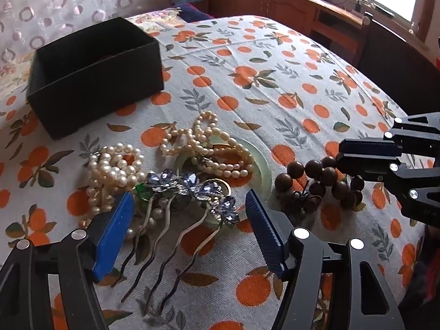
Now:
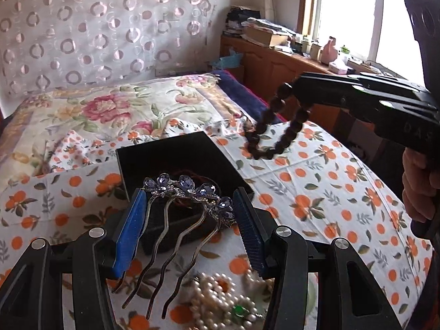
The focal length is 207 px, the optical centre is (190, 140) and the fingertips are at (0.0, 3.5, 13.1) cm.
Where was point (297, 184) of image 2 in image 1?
[238, 57]
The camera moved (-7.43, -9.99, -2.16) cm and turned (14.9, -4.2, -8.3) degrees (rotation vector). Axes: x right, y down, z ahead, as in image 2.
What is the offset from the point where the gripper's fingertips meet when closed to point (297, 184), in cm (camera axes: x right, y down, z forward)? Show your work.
Match in image 1: (238, 57)
Lens distortion: too large to triangulate
Depth by eye ~ 29.1 cm
Right of the camera ~ 16.9 cm
Down from the camera ~ 6.9 cm
From the fingertips = (right, down, depth) - fingertips = (16.9, 6.9, 29.1) - (0.0, 3.5, 13.1) = (16.9, 3.4, 16.0) cm
Is that point where the fingertips would close? no
